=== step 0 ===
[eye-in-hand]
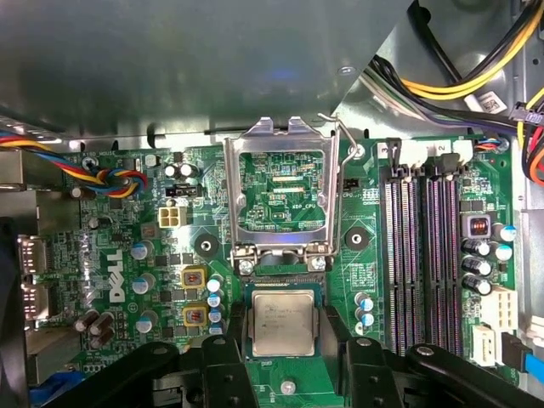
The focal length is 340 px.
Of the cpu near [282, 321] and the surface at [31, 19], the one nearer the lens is the surface at [31, 19].
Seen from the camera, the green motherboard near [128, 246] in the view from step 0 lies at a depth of 17.0 cm.
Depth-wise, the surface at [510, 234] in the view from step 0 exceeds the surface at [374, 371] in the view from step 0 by 7.2 cm.
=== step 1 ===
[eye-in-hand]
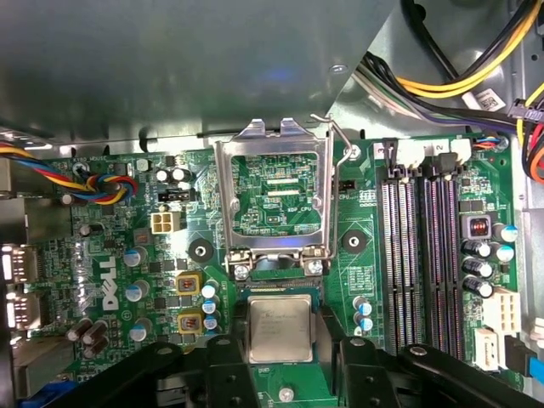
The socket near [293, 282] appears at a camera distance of 16.4 cm.
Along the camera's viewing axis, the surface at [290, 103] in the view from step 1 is 12.8 cm out.
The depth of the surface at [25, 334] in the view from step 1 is 16.4 cm.
